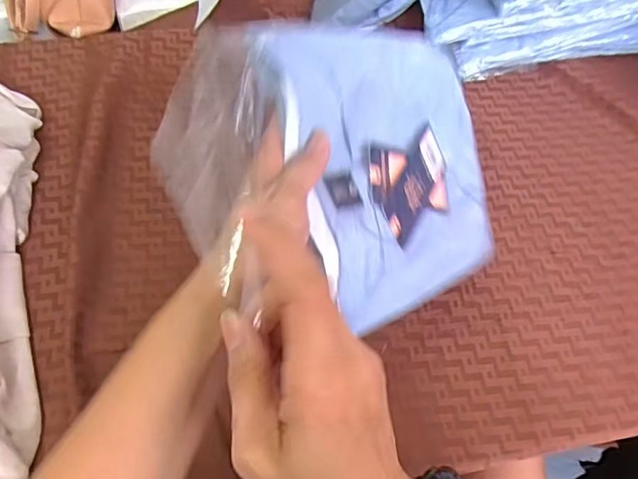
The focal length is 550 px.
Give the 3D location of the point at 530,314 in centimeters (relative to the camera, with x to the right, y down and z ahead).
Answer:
(19.9, 7.0, 51.3)

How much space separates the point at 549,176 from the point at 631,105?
0.150 m

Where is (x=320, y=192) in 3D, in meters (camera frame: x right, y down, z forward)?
(0.001, -0.030, 0.352)

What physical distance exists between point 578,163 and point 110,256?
507mm

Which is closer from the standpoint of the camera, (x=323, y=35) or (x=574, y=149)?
(x=323, y=35)

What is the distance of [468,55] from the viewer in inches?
24.63

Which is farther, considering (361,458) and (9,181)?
(9,181)

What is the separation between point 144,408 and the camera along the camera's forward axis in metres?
0.274

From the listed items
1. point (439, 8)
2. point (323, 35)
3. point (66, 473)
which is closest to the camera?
point (66, 473)

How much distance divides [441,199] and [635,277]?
0.231 metres

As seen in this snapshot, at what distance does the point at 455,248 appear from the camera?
461 millimetres

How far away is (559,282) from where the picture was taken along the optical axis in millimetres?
531

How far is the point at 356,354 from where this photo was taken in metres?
0.229

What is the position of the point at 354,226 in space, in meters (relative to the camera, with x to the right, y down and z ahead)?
(0.024, -0.009, 0.362)

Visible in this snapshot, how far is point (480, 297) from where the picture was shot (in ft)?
1.702

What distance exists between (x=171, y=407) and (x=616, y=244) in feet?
1.572

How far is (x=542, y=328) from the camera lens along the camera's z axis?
1.660 ft

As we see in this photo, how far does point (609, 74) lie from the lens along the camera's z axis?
2.191 feet

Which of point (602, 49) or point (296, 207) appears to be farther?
point (602, 49)

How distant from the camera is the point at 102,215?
1.738 feet

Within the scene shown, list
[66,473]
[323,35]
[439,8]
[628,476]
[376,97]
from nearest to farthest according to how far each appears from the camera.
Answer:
[66,473] < [323,35] < [376,97] < [628,476] < [439,8]

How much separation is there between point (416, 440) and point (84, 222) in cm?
35.7

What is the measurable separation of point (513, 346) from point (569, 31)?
0.368 meters
